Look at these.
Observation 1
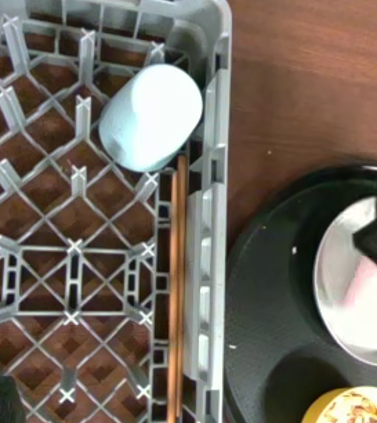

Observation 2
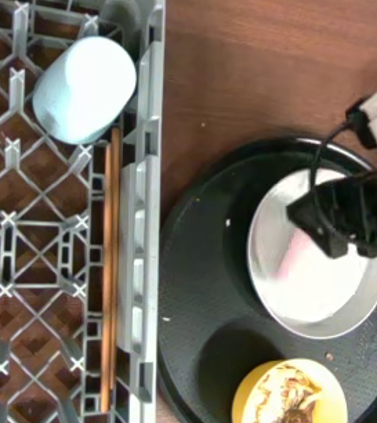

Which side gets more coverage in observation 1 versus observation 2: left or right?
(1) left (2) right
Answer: 1
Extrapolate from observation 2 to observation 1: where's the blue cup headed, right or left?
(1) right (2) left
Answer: 1
